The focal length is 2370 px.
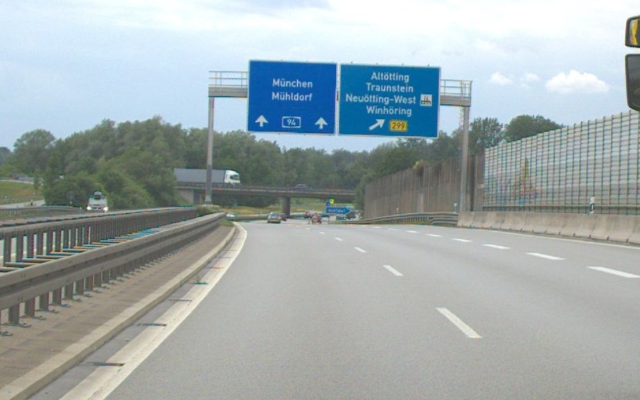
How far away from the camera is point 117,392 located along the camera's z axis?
59.6ft

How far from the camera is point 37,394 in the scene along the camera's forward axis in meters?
17.0

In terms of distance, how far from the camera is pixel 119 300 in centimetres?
2994

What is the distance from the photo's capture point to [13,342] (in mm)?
21573

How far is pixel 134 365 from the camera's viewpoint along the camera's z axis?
20905mm

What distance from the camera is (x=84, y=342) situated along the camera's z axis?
22525mm

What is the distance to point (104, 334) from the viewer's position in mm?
23746

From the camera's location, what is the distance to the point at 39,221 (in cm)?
3627

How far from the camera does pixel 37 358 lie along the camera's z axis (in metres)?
19.8
